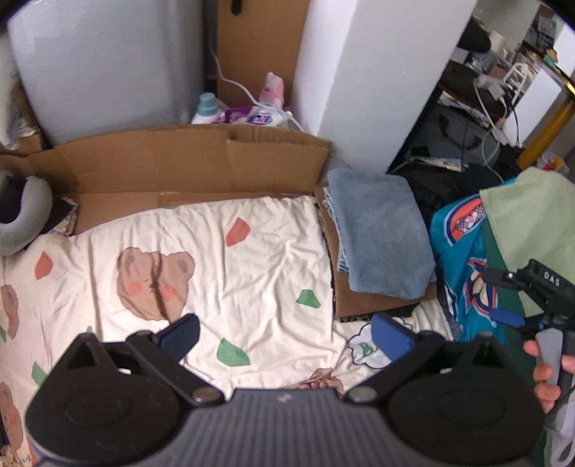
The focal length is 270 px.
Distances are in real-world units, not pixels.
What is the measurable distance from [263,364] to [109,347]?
0.486 metres

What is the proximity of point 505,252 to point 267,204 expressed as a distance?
1.929ft

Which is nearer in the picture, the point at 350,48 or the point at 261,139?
the point at 350,48

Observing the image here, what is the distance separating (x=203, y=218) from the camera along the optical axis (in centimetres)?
66.7

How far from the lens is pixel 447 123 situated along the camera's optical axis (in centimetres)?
67.4

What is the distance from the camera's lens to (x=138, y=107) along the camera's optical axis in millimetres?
498

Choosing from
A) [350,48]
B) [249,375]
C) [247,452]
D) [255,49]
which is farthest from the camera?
[255,49]

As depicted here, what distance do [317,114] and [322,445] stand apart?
62.5cm

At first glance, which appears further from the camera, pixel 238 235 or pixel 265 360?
pixel 238 235

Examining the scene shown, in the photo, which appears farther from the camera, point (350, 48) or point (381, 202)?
point (381, 202)

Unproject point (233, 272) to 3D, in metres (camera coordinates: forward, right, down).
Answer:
(0.611, -0.120, 0.049)

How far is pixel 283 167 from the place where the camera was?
0.620 m

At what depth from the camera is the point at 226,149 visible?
56.8cm

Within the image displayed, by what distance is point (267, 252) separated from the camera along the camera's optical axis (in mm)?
645

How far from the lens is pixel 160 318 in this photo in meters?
0.530

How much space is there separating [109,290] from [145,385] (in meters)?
0.619

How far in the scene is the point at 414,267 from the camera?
527 mm

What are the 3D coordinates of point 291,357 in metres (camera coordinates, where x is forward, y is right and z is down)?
(0.534, 0.016, 0.228)

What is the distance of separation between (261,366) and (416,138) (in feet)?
2.681

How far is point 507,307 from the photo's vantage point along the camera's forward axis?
402 millimetres

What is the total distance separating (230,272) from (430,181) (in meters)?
0.581

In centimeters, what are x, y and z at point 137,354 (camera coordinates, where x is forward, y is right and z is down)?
(7.7, -5.2, 3.6)

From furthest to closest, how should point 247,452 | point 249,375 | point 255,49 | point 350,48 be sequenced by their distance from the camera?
point 255,49, point 249,375, point 350,48, point 247,452
